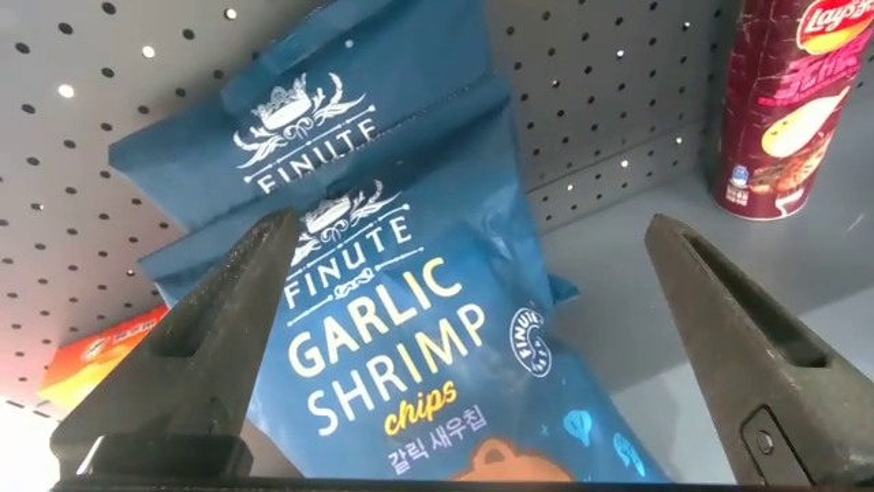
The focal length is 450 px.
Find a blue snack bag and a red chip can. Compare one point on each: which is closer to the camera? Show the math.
Blue snack bag: at (377, 55), depth: about 21.3 cm
Red chip can: at (802, 38), depth: about 24.5 cm
Compare the depths: 21.3 < 24.5
Closer to the camera: blue snack bag
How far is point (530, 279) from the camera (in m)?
0.240
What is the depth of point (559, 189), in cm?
37.2
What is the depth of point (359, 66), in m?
0.213
